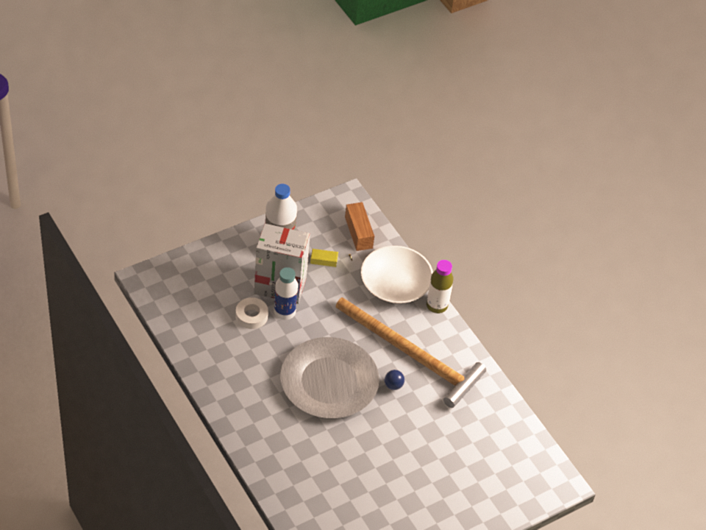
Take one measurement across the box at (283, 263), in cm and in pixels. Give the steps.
Actual span ≈ 10.0 cm
Endpoints: (256, 258), (306, 269)
Span in pixels = sqrt((306 - 256)^2 + (269 - 258)^2) = 51 px
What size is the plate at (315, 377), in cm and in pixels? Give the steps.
Actual span ≈ 18.9 cm
Endpoints: (281, 377), (378, 377)
Span in pixels = 378 - 281 = 97 px
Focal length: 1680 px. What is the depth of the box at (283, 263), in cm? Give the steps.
Depth = focal length * actual span / span in pixels = 1680 * 10.0 / 51 = 329.4 cm
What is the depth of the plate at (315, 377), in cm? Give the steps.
Depth = focal length * actual span / span in pixels = 1680 * 18.9 / 97 = 327.3 cm
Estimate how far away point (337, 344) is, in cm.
332.0
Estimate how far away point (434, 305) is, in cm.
338.5
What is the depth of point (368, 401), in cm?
323.8
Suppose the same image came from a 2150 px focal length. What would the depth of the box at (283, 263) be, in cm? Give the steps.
Depth = focal length * actual span / span in pixels = 2150 * 10.0 / 51 = 421.6 cm
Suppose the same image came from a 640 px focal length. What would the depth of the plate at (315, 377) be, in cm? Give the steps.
Depth = focal length * actual span / span in pixels = 640 * 18.9 / 97 = 124.7 cm
